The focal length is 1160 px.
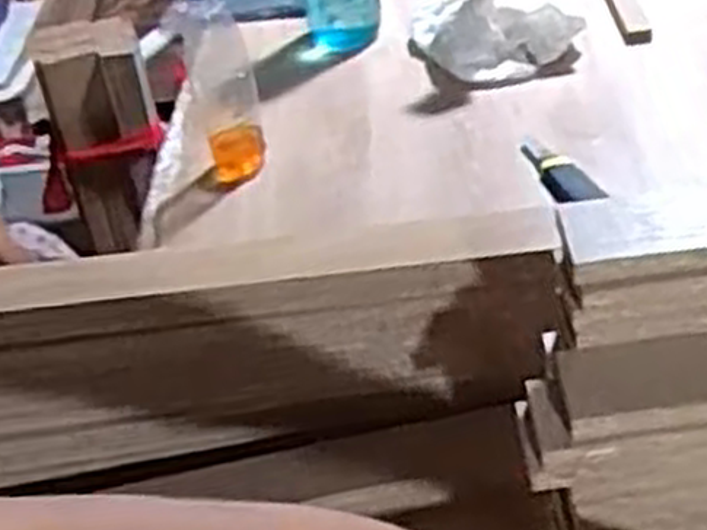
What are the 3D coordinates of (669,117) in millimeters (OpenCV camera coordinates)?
(372, -174, 1331)

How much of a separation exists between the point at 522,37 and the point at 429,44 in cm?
11.5

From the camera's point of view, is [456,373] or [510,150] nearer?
[456,373]

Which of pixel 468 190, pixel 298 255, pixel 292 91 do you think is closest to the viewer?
pixel 298 255

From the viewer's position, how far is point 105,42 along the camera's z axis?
229.7 centimetres

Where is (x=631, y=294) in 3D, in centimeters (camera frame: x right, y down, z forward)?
(15.4, 1.6, 62.9)

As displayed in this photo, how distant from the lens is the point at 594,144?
124.5 cm

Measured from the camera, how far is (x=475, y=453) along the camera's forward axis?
84.8cm

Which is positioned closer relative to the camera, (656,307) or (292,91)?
(656,307)

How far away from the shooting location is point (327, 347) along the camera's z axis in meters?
0.873

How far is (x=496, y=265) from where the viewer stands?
0.845 m

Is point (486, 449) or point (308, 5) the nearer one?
point (486, 449)

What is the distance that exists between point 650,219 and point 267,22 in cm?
99.2

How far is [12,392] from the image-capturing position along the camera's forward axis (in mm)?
875

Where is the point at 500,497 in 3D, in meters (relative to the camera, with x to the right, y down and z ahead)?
(0.109, 0.172, 0.848)

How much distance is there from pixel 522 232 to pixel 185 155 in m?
0.539

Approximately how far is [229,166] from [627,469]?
719mm

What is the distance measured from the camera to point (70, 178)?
2.545m

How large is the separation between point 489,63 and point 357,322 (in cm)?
62.3

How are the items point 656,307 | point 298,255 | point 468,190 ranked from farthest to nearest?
point 468,190 → point 298,255 → point 656,307

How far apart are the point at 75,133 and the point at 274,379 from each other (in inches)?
68.13

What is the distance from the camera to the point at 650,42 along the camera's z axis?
141.1 cm

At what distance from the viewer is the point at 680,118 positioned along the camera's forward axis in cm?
132.9
